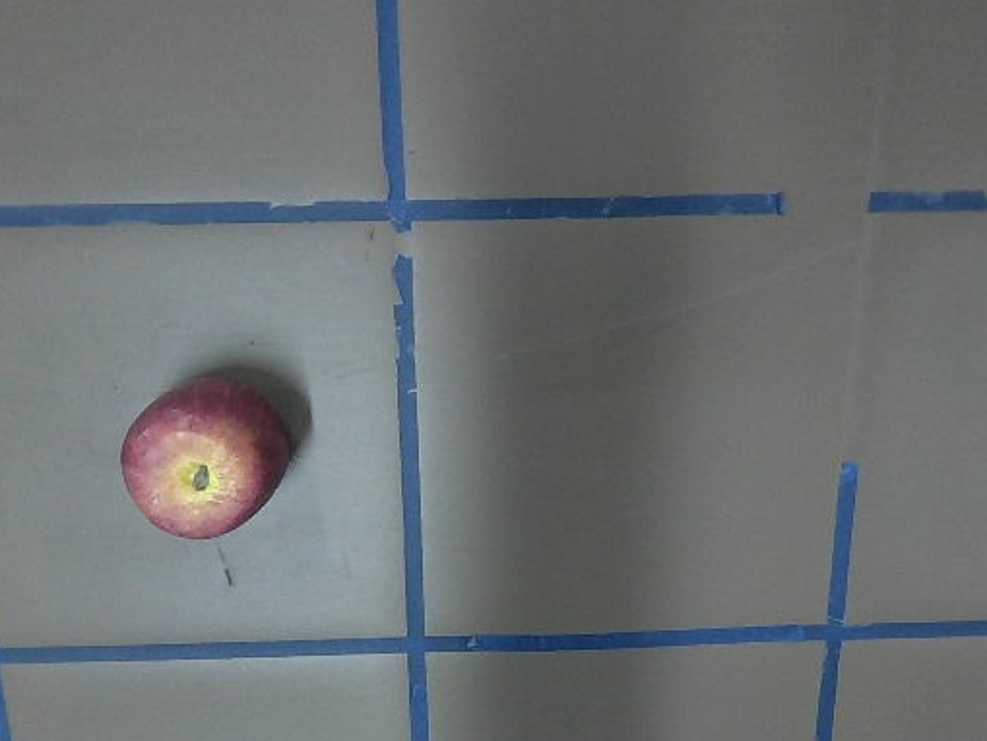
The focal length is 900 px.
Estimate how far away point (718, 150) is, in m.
0.44
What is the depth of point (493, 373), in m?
0.47
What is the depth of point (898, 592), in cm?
50.7
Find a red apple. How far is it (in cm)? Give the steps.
Pixel: (204, 454)
Edge pixels: (138, 507), (270, 408)
Size in pixels = √((270 - 138)² + (507 - 408)²) = 165 px
Actual size ≈ 7.6 cm
Distance from the camera = focal length × actual size / size in pixels = 900 × 7.6 / 165 = 41.5 cm
